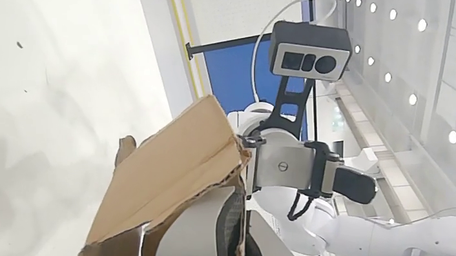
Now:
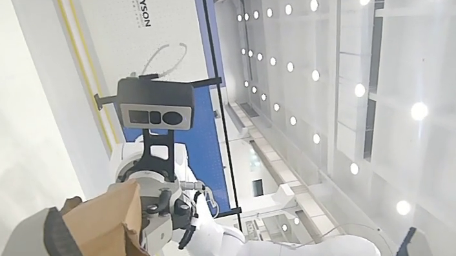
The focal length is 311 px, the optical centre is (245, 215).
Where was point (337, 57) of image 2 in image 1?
[451, 3]
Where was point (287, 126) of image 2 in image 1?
[379, 83]
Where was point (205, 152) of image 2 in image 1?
hidden
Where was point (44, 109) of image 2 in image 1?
[149, 57]
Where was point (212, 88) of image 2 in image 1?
hidden
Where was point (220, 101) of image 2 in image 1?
hidden
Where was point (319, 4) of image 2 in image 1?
out of view
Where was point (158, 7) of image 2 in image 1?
out of view
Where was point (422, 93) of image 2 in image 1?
out of view
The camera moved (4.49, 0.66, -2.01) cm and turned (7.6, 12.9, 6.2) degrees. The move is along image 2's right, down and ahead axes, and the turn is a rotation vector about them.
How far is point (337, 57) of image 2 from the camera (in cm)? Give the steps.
Same point in image 1: (451, 3)
Lens distortion: too large to triangulate
Depth by eye ≈ 582.2 cm
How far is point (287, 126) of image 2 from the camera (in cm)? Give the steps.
Same point in image 1: (379, 83)
Lens distortion: small
Corrected for the turn = (379, 83) rotated by (-7.6, -12.9, -6.2) degrees = (287, 127)
Shift in y = 127 - 126 = 1 px, too small to triangulate
Depth by eye ≈ 787.2 cm
